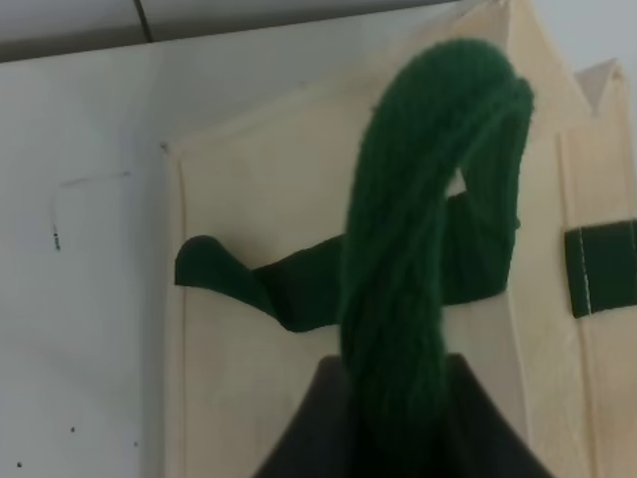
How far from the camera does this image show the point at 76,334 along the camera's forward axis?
460mm

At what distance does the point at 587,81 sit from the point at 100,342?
0.326 m

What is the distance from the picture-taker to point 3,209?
473 millimetres

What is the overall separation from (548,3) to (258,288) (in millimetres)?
260

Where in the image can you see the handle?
(424,224)

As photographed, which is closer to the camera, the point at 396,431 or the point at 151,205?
the point at 396,431

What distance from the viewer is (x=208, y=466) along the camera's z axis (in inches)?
17.50

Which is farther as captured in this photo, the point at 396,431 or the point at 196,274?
the point at 196,274

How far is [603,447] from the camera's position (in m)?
0.449

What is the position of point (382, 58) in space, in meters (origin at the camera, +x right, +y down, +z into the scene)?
(0.039, -0.109, 0.492)

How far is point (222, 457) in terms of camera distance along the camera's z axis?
44.6cm

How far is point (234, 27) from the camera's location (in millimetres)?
534

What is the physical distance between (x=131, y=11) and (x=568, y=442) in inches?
14.08

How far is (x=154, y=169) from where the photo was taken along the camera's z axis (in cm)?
48.1

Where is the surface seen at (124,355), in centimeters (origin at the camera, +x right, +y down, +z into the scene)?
(-10.5, 6.3, 45.8)

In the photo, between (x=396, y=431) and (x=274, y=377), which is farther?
(x=274, y=377)

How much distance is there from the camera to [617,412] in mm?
455

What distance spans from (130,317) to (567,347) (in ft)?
0.803

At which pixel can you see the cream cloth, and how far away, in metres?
(253, 427), 0.449 metres
